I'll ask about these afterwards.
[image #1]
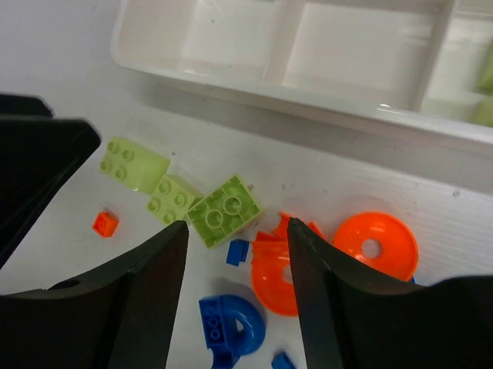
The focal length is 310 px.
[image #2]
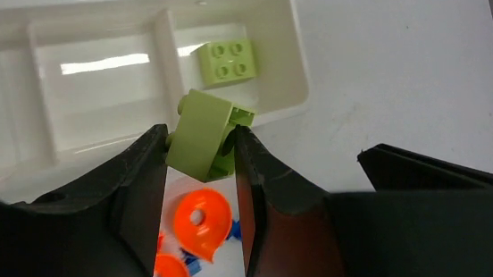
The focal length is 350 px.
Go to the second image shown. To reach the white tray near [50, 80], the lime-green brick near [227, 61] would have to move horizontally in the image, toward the left.
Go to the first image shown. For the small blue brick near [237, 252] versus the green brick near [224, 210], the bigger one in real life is the green brick.
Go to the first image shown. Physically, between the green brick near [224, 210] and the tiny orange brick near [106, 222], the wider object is the green brick.
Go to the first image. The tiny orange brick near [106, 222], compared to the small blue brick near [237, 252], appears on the left side in the image.
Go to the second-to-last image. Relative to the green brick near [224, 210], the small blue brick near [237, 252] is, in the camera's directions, 0.9 cm right, 2.9 cm down and 0.3 cm forward.
